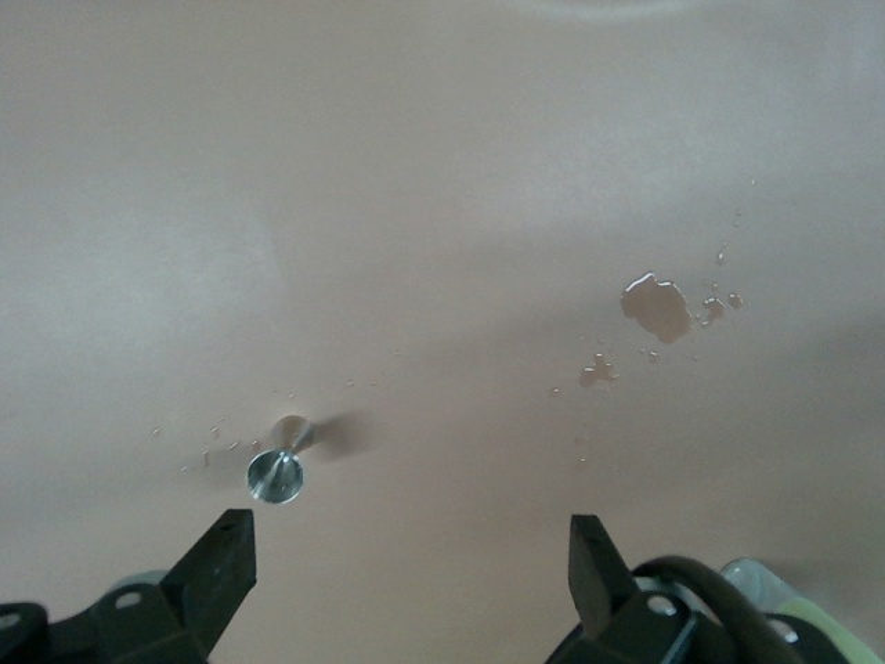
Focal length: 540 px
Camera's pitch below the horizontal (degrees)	79
